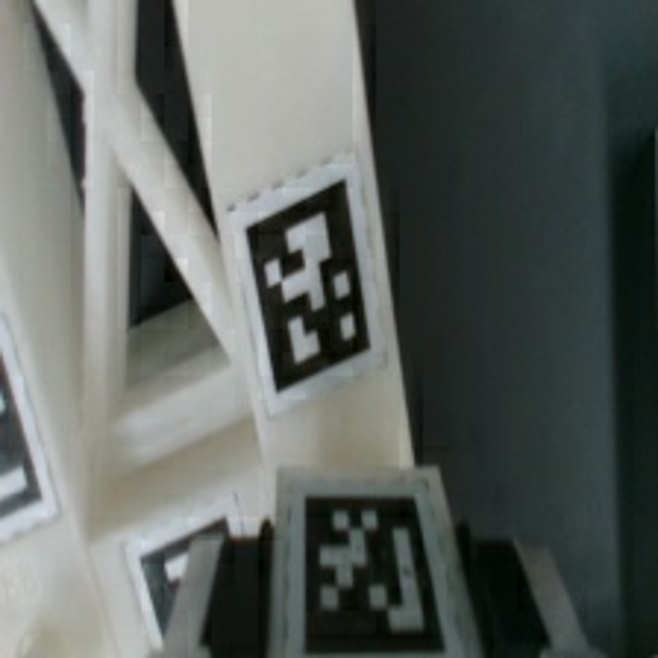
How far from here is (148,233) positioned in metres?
0.186

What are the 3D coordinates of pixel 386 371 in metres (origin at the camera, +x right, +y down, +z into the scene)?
(0.011, 0.006, 0.096)

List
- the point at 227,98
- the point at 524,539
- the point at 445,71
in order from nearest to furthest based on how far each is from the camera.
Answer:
1. the point at 227,98
2. the point at 445,71
3. the point at 524,539

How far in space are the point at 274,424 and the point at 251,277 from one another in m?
0.018

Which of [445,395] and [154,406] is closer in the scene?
[154,406]

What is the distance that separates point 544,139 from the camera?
0.605 feet

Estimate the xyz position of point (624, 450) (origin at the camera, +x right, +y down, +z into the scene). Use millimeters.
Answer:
(131, 32, 210)

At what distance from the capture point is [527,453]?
0.209 metres

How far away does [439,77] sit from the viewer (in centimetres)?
17.9

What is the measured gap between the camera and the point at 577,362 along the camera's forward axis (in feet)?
0.661

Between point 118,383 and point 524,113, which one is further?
point 524,113

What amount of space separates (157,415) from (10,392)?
28 mm

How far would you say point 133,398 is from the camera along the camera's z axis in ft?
0.351

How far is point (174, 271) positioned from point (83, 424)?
0.293 feet

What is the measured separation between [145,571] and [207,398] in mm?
24

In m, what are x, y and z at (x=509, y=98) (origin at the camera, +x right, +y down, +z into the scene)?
(0.069, -0.049, 0.181)

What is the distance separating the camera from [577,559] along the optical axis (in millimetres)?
219

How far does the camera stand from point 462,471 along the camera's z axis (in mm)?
210

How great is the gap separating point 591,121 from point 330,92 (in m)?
0.141

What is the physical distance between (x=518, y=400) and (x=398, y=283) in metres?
0.062

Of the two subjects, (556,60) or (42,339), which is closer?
(42,339)

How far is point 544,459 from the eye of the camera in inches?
8.24

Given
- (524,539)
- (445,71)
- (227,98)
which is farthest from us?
(524,539)
